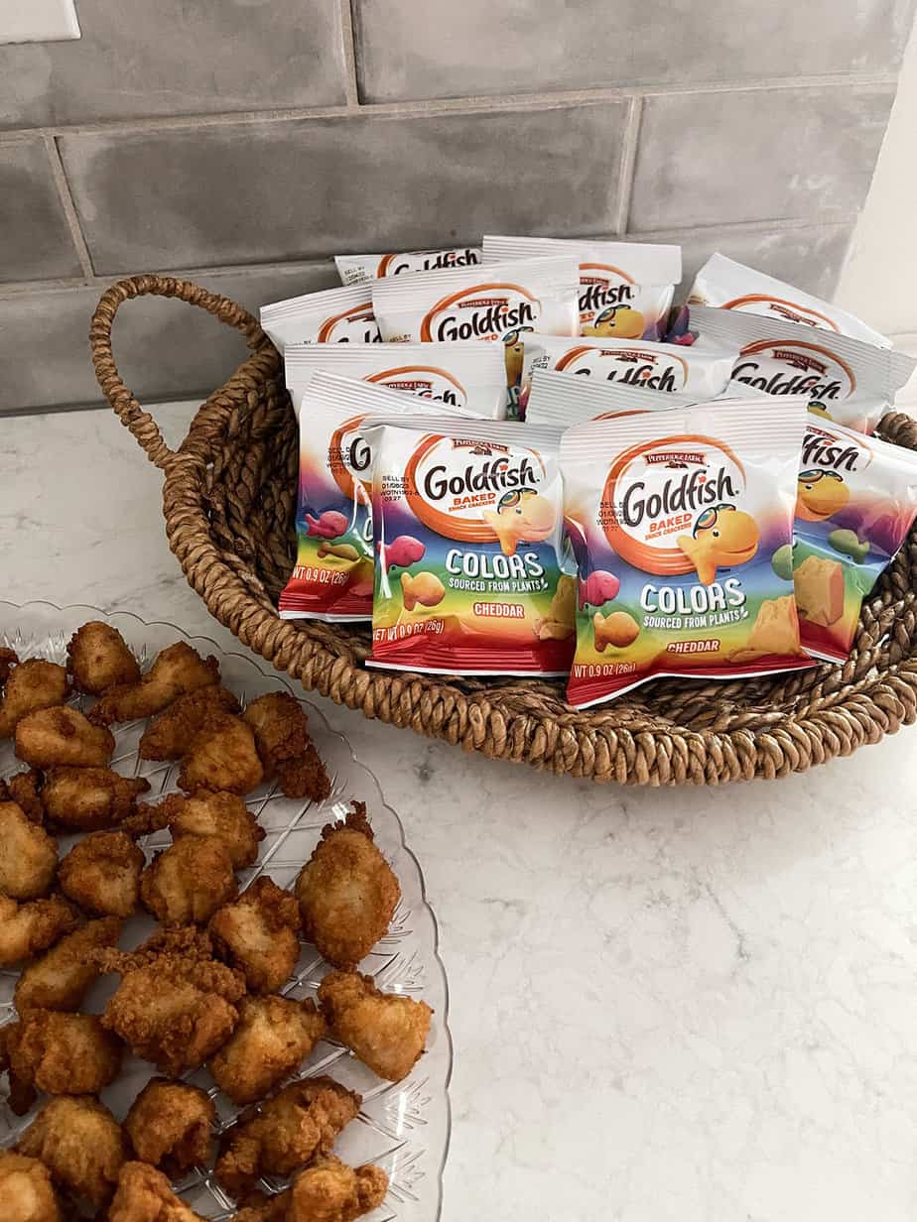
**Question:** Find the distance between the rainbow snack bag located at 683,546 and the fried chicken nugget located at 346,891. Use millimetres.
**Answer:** About 216 mm, straight-line.

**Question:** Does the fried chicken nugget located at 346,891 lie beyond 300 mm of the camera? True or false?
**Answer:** true

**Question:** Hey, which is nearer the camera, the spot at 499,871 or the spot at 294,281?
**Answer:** That's the spot at 499,871.

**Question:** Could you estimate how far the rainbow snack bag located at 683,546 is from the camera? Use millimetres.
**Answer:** I'd say 687 mm.

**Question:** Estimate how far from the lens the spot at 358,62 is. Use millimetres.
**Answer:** Roughly 746 mm from the viewpoint.

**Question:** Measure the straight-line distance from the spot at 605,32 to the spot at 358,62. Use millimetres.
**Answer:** Best guess: 122 mm.

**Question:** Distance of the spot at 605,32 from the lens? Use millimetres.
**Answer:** Estimated at 749 mm.

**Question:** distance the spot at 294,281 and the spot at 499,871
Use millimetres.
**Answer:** I'd say 350 mm.

